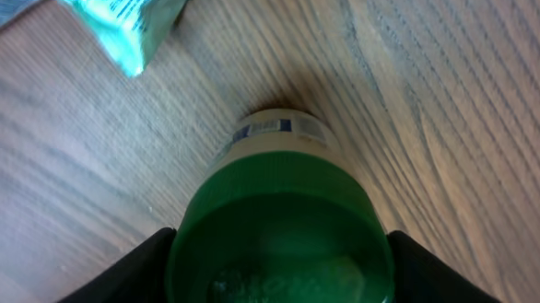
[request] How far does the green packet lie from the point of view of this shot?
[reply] Somewhere near 106 mm.
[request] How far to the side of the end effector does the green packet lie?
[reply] It comes to 58 mm to the left.
